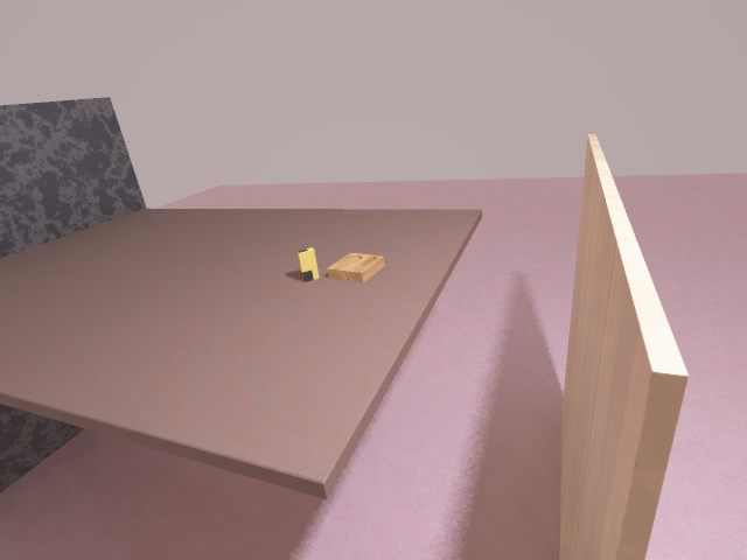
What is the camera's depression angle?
24 degrees.

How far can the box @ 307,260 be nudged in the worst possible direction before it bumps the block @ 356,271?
2.3 cm.

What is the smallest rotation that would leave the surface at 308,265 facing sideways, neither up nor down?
0 degrees.

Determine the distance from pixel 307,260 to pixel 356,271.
12.1 cm.

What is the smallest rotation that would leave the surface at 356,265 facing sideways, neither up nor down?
87 degrees.

